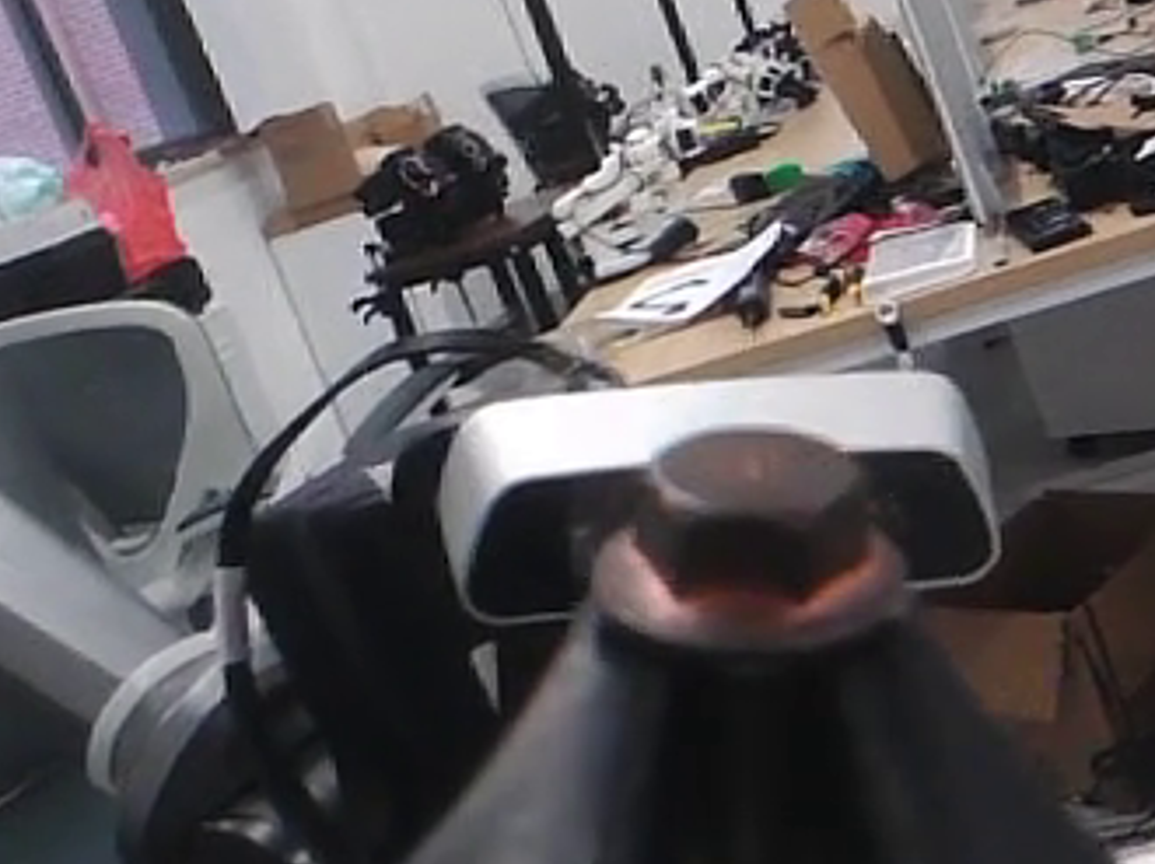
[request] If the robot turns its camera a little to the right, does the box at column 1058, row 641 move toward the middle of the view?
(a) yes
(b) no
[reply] (a) yes
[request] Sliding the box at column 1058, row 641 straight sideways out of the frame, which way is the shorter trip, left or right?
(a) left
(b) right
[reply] (b) right
